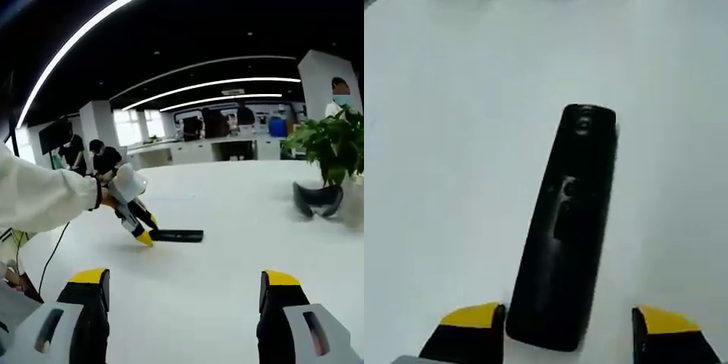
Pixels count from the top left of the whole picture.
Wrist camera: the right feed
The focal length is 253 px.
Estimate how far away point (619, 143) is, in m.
0.179
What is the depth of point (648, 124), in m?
0.188
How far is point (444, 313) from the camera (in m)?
0.123
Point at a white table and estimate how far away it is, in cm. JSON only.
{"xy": [727, 149], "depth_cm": 17.9}
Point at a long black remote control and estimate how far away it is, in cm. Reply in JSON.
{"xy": [565, 223], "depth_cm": 13.5}
